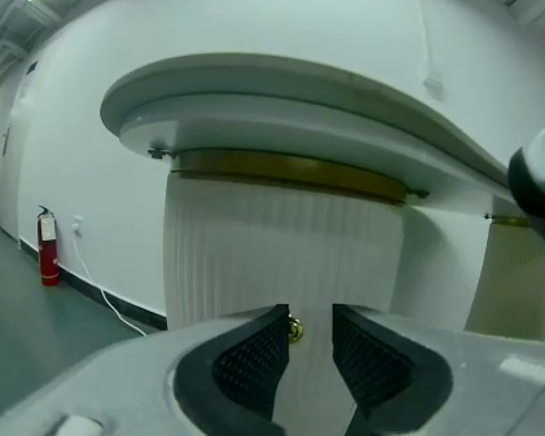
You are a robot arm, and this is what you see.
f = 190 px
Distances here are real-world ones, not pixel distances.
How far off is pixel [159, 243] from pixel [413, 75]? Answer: About 52.8 inches
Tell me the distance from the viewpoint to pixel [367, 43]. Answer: About 24.0 inches
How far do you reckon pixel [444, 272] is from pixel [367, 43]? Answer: About 43.5 inches
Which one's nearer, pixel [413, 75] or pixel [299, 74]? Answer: Pixel [299, 74]
